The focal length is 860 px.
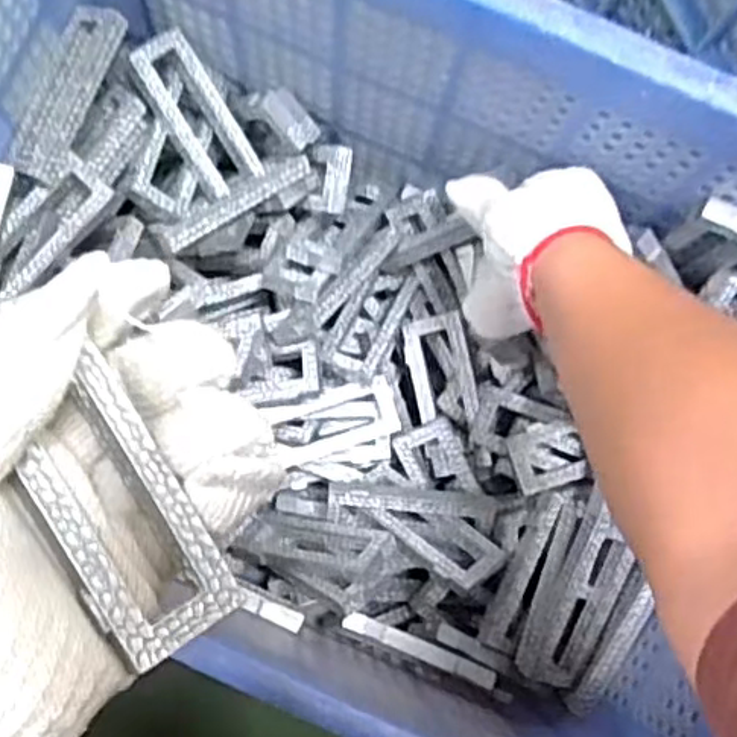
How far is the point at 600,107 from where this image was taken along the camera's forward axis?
18.97 inches

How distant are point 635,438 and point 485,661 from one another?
283 mm

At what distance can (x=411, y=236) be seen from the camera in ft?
2.095

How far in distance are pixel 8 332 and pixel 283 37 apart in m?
0.382

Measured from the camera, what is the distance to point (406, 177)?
0.658m

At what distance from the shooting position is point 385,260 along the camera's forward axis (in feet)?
2.101

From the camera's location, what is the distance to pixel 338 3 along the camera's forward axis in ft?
1.625

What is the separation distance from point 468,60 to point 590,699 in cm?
38.9

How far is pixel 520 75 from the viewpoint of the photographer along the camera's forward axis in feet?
1.594

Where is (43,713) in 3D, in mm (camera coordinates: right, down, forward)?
(-85, 90, 204)

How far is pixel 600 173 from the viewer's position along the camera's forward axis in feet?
1.757

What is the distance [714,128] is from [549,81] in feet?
0.269

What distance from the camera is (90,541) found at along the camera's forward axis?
0.765 ft

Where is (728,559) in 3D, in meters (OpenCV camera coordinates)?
(0.112, 0.063, 0.282)

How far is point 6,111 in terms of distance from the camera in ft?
1.817

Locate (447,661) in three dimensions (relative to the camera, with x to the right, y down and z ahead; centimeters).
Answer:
(5.1, 19.7, 55.7)
